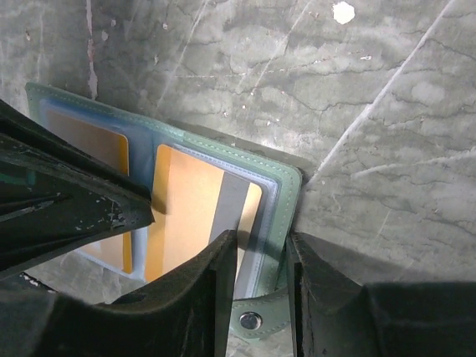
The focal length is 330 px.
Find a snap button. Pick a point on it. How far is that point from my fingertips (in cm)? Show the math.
Where the fingertips would meet: at (267, 235), depth ≈ 14.9 cm
Snap button: at (248, 320), depth ≈ 17.5 cm
Ahead = object depth - fingertip depth = 17.5 - 14.9 = 2.6 cm
Right of the fingertips ≈ -1.1 cm
Down from the fingertips ≈ 4.8 cm
Distance = √(ahead² + right² + down²) = √(2.6² + (-1.1)² + 4.8²) = 5.6 cm
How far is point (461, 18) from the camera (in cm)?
10.0
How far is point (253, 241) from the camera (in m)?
0.151
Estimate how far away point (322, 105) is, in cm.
12.6
